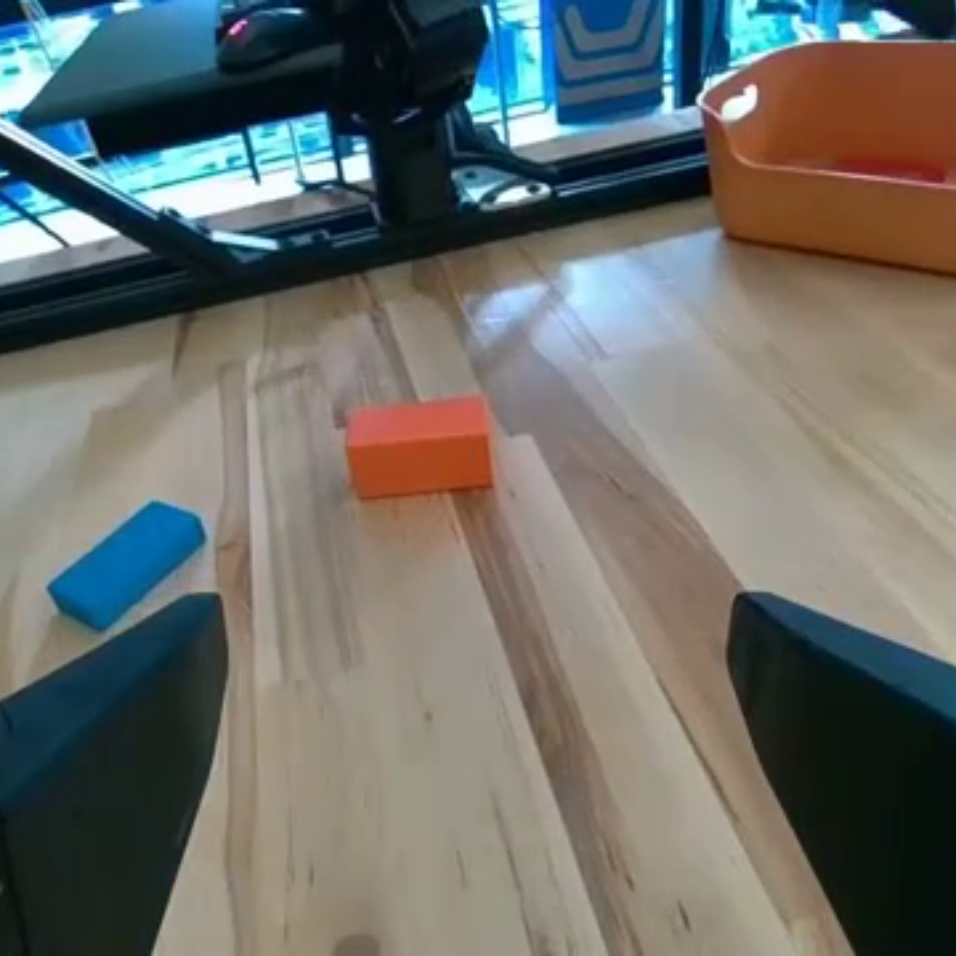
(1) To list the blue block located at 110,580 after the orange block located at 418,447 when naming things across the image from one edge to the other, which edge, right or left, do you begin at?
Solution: Right.
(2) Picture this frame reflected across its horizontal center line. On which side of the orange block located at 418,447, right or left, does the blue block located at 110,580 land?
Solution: Left.
